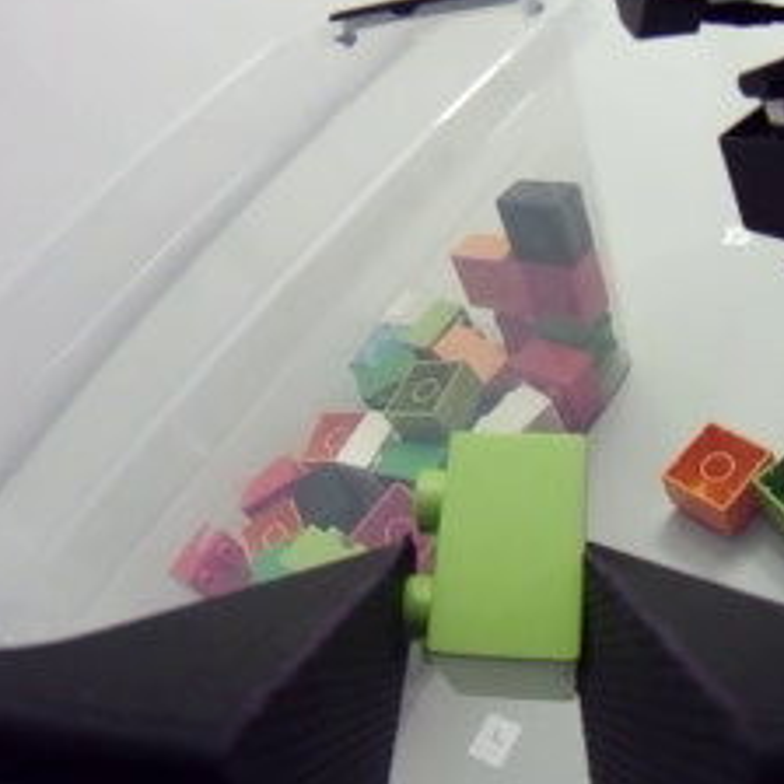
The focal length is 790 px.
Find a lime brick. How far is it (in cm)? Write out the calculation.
Location: (519, 558)
Endpoints: (430, 543), (584, 548)
Size in the image = sqrt((584 - 430)^2 + (548 - 543)^2) = 154 px
Actual size: about 2.0 cm
Depth = focal length * actual size / size in the image = 790 * 2.0 / 154 = 10.3 cm
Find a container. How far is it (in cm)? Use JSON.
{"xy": [159, 337], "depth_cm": 33.8}
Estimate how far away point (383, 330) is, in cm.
22.9
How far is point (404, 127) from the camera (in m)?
0.38
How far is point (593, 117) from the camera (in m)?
0.56
